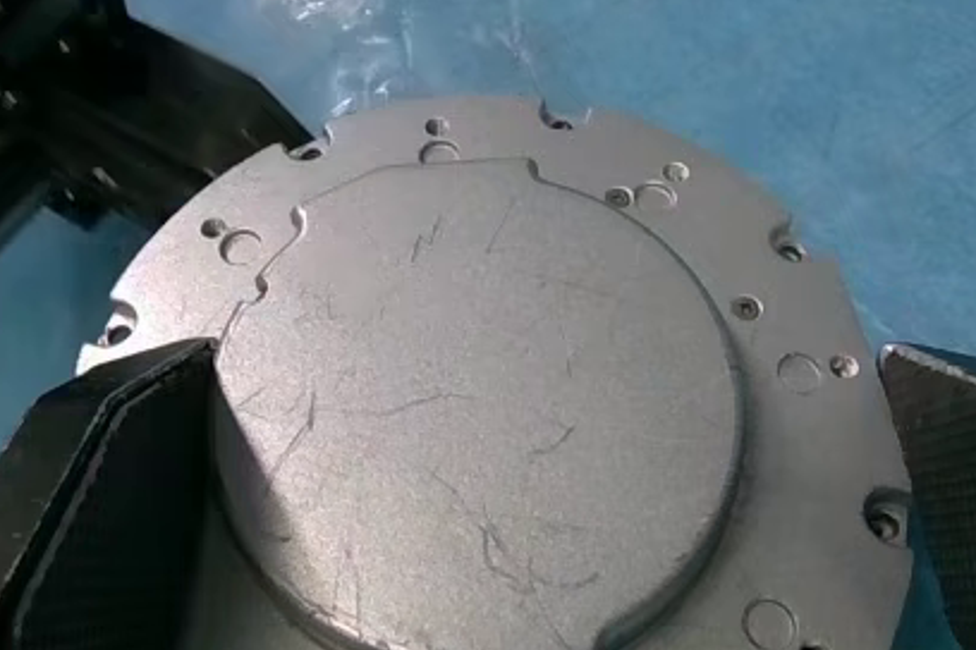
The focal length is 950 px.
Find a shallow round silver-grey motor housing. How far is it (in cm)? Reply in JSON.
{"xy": [551, 581], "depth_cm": 8.0}
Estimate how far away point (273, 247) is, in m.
0.11
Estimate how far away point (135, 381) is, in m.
0.08
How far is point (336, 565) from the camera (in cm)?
8.3
